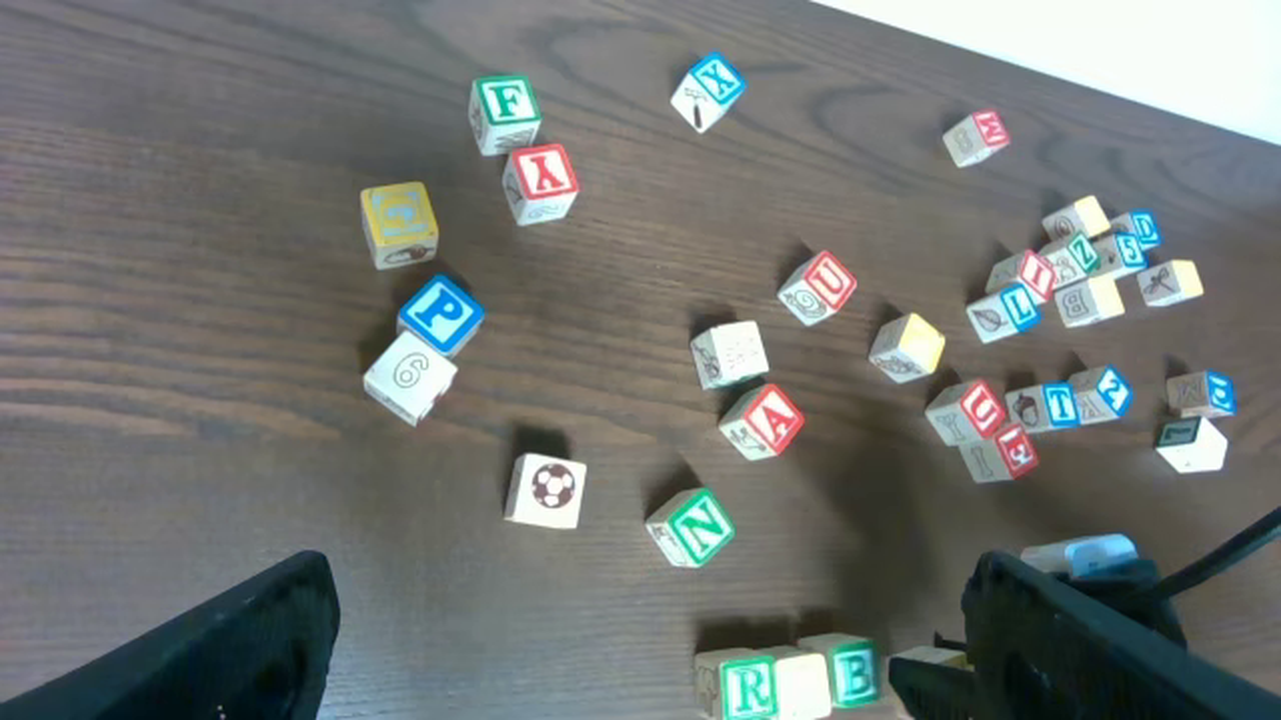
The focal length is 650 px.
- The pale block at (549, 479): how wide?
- 1.3 inches.
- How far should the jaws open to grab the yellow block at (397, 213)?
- 1.2 inches.
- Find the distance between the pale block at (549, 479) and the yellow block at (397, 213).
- 5.8 inches.
